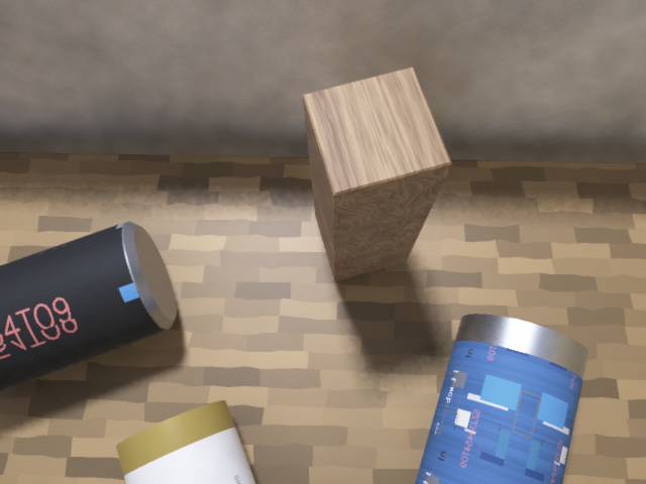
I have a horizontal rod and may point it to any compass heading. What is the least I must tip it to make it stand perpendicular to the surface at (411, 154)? Approx. 90°.
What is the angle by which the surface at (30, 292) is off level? Approx. 1°.
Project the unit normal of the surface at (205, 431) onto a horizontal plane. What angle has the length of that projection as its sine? Approx. 42°.
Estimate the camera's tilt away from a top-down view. Approx. 18°.
